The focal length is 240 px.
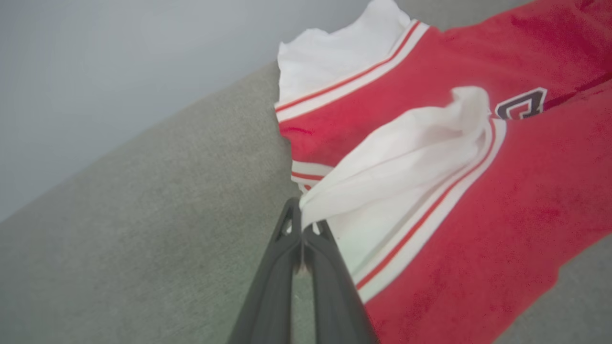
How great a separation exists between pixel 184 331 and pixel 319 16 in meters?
0.46

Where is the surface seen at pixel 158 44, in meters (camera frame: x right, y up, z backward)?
(-0.207, 0.170, -0.323)

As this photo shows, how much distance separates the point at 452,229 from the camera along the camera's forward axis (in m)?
0.17

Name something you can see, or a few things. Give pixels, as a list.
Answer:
- white sleeve (392, 157)

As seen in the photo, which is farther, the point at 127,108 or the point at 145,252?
the point at 127,108

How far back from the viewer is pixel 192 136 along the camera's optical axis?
0.23m

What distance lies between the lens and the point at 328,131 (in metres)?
0.20

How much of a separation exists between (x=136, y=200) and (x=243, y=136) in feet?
0.35

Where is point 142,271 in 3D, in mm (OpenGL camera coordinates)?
(-126, -82, -176)

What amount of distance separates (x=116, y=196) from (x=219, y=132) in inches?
4.24

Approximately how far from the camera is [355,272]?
0.512ft

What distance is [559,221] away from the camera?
0.16 m

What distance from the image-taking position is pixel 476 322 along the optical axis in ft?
0.47

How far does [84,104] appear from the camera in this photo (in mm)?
344

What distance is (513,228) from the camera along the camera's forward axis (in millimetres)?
164

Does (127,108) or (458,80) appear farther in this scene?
(127,108)

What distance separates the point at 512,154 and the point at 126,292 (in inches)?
12.57

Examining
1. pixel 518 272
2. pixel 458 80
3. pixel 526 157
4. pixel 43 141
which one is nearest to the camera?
pixel 518 272
